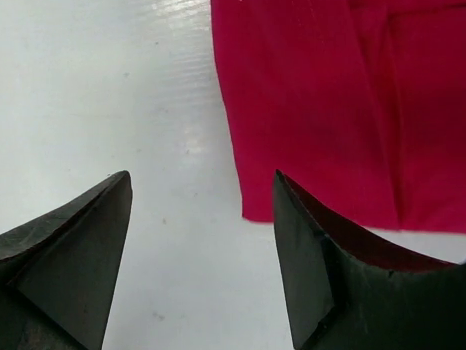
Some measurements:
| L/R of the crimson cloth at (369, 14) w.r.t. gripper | right |
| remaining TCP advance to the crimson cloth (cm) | 7 |
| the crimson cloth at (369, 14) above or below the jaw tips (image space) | above |
